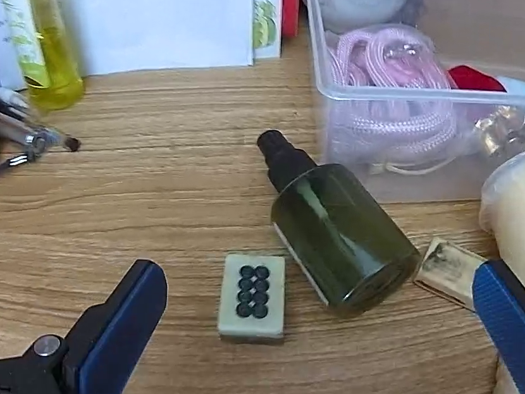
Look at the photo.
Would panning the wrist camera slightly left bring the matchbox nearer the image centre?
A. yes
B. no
B.

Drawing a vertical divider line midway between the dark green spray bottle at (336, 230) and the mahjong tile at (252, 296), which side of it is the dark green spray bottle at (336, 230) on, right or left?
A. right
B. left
A.

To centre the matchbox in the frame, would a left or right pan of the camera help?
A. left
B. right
B.

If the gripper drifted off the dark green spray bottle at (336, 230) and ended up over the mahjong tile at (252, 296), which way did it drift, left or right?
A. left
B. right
A.

